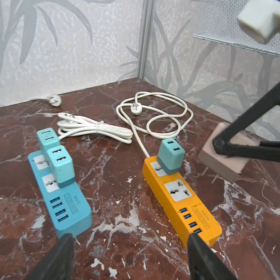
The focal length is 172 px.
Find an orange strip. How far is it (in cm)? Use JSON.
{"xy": [181, 203], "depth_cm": 26.4}
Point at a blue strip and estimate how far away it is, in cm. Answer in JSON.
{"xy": [66, 204], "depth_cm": 24.2}
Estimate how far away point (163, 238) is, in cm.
25.2
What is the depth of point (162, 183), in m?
0.289
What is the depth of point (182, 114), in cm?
53.4
